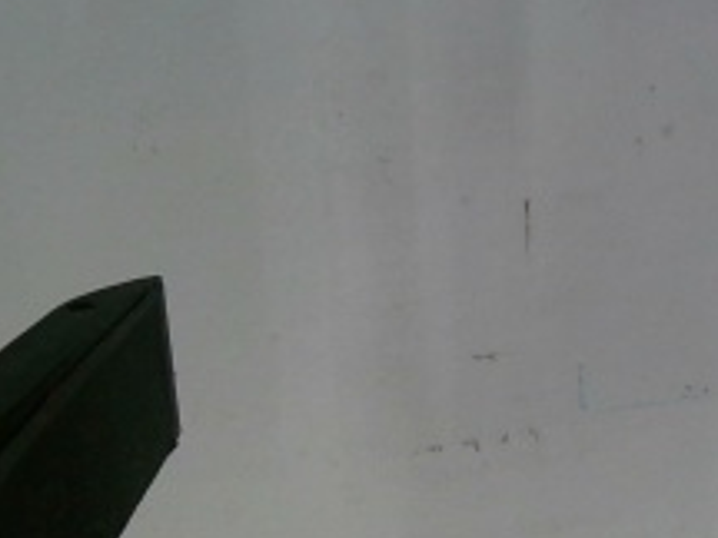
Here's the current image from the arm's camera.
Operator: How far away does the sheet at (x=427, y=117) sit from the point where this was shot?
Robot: 0.186 m
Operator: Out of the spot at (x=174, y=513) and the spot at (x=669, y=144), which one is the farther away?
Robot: the spot at (x=174, y=513)
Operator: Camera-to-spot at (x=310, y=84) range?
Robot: 0.185 m
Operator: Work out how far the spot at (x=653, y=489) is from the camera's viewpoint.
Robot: 0.213 m
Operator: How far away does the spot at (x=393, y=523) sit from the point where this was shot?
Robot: 0.217 m
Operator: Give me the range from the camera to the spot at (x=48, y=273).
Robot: 0.199 m
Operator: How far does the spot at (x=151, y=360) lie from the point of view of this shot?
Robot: 0.091 m
